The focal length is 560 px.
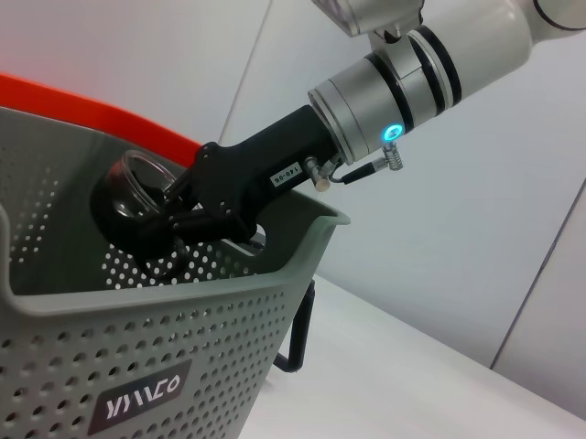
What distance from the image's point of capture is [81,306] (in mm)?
189

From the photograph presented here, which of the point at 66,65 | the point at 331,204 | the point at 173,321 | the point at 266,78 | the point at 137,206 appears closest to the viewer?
the point at 173,321

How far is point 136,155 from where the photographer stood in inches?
18.44

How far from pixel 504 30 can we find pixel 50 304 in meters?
0.310

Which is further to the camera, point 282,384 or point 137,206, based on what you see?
point 282,384

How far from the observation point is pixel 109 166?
0.487 m

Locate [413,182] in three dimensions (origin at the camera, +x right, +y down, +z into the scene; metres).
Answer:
(0.222, -0.072, 0.981)

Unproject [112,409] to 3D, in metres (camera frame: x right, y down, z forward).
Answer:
(-0.073, 0.078, 0.237)

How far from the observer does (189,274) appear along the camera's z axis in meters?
0.466

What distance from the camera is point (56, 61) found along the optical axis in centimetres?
45.9

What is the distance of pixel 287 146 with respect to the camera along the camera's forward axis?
38.0 cm

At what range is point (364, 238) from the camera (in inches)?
40.22

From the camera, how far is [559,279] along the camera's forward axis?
0.884 meters

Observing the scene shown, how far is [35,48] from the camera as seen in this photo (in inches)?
17.25

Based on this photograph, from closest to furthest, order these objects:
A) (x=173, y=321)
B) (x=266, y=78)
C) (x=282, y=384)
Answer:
(x=173, y=321), (x=282, y=384), (x=266, y=78)

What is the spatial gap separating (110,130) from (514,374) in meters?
0.755

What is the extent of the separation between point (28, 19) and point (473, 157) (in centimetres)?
72.2

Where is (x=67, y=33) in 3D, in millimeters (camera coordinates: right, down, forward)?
(-178, -154, 456)

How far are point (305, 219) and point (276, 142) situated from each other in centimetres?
6.5

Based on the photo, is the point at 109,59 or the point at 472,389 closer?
the point at 109,59

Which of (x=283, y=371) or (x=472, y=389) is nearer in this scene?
(x=283, y=371)

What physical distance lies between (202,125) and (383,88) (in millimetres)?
331

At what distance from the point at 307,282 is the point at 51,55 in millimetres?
281
